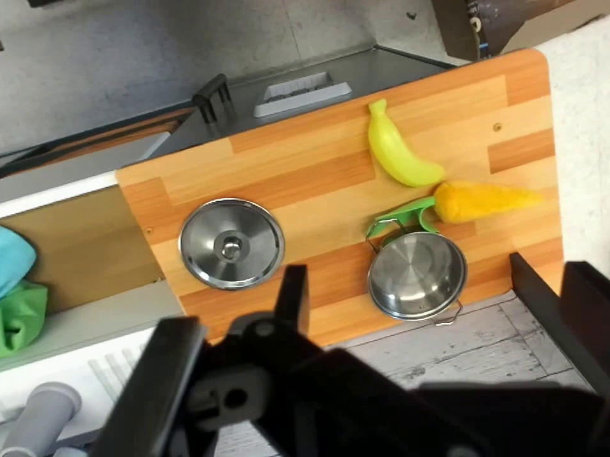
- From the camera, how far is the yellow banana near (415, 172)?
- approx. 42.3 cm
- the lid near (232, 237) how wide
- approx. 9.9 cm
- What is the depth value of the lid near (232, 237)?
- approx. 44.9 cm
